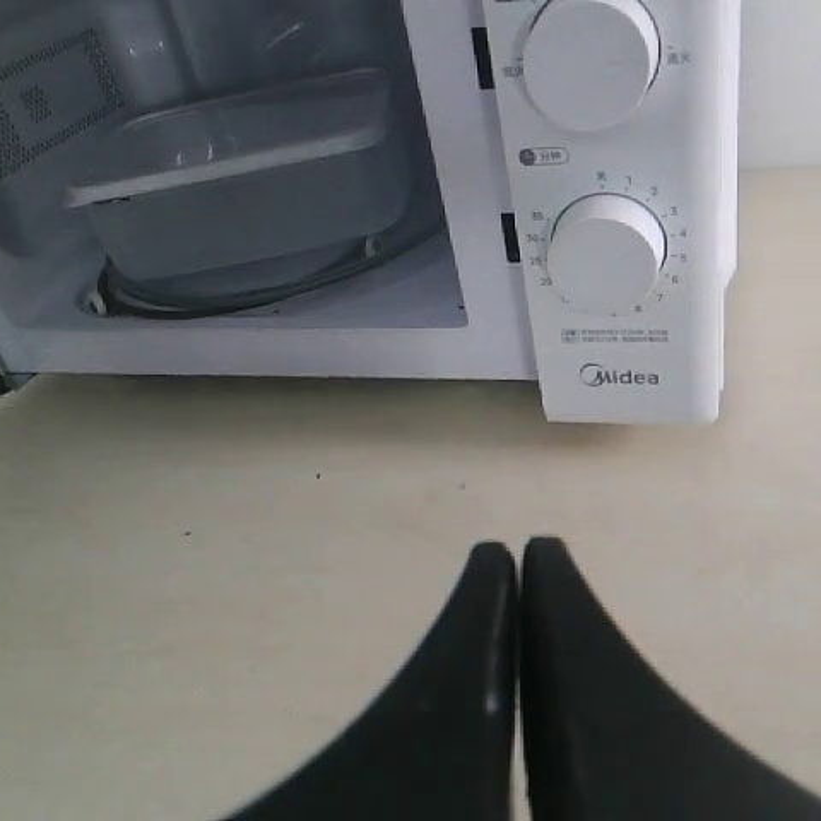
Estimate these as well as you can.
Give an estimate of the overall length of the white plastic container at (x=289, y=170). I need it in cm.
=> 17.8 centimetres
